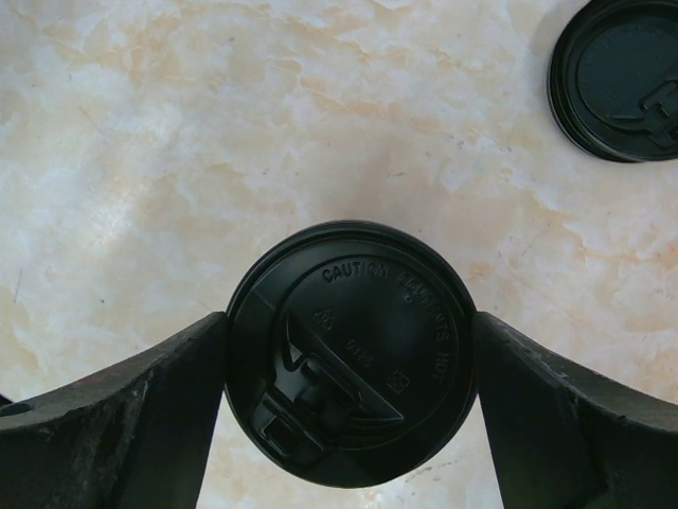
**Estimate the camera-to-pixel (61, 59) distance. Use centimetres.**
26.7 cm.

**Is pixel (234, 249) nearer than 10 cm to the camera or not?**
No.

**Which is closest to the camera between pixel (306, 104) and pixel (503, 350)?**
Pixel (503, 350).

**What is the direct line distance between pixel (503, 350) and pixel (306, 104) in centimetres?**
19.3 cm.

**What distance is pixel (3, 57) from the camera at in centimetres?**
26.9 cm.

